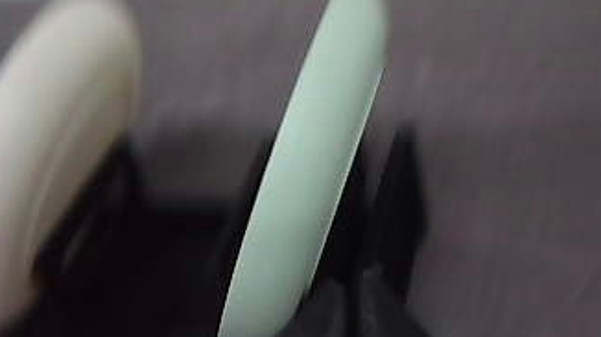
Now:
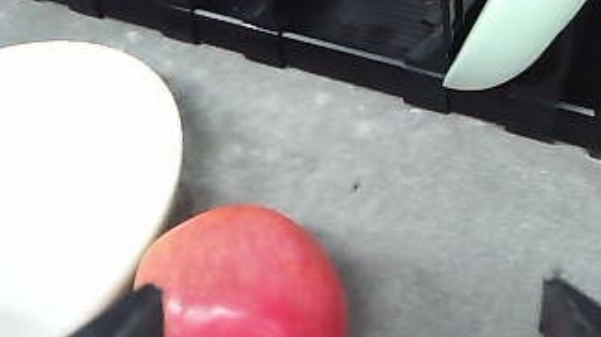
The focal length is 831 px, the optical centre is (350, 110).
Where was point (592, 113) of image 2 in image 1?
out of view
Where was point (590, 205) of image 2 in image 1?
out of view
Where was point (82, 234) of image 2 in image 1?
out of view
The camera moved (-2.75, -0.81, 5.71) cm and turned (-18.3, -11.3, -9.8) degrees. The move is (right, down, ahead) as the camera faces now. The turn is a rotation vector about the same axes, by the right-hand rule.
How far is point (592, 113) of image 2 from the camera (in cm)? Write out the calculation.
Match in image 1: out of view, so can't triangulate
Depth by eye ≈ 35.3 cm
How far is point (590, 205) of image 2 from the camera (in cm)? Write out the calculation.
Match in image 1: out of view, so can't triangulate
Depth by eye ≈ 35.2 cm
